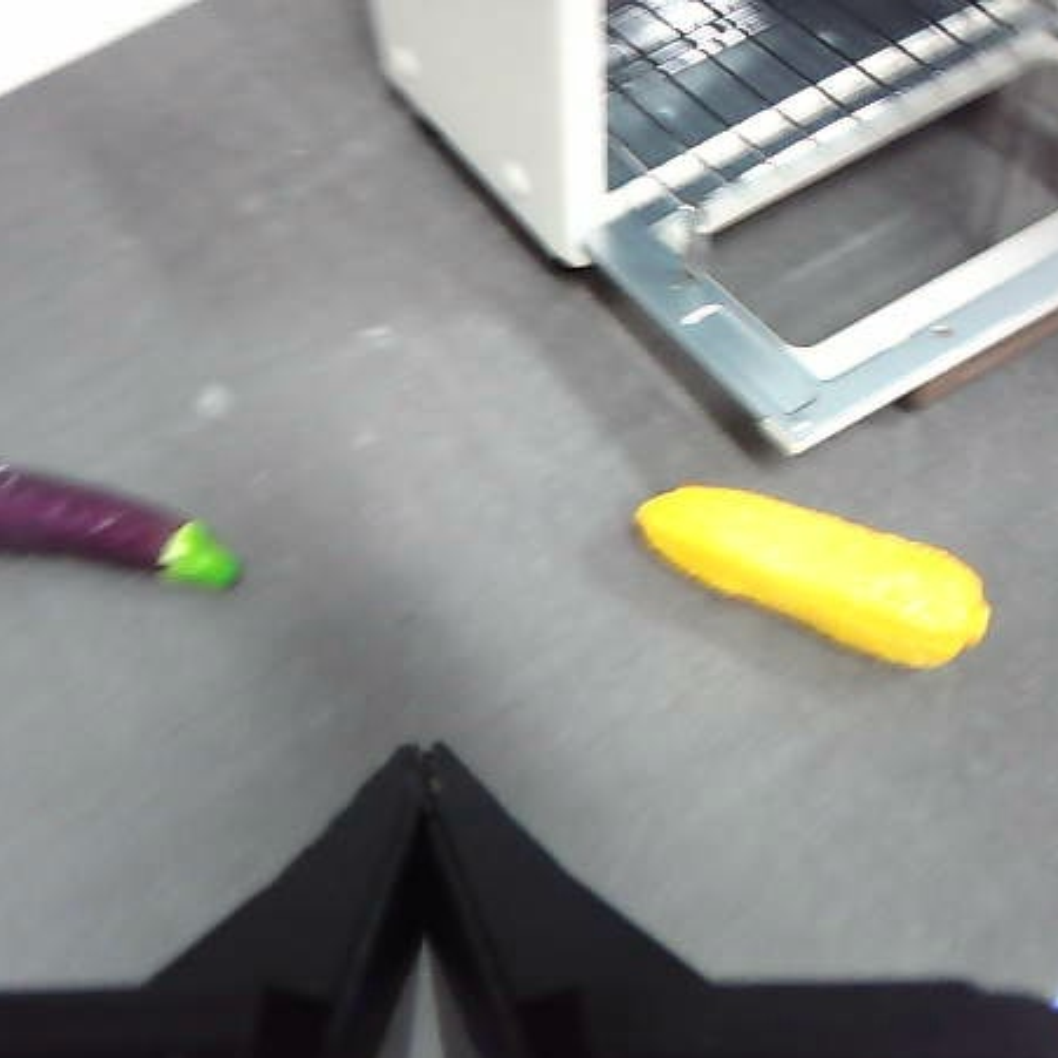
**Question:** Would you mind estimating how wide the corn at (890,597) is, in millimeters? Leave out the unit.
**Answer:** 42

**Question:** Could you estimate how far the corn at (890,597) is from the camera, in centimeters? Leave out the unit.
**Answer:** 39.0

